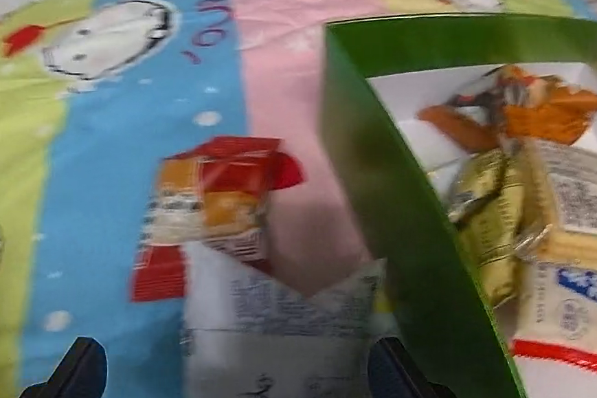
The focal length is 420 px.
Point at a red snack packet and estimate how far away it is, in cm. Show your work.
Position in the image: (211, 190)
Endpoints: (148, 207), (265, 233)
Span in the image = √((265 − 148)² + (233 − 207)²) = 120 px
Real span ≈ 5.5 cm
Distance = focal length × real span ÷ span in the image = 420 × 5.5 ÷ 120 = 19.2 cm
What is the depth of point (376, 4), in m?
0.280
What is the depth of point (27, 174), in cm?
22.5
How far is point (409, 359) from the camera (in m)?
0.097
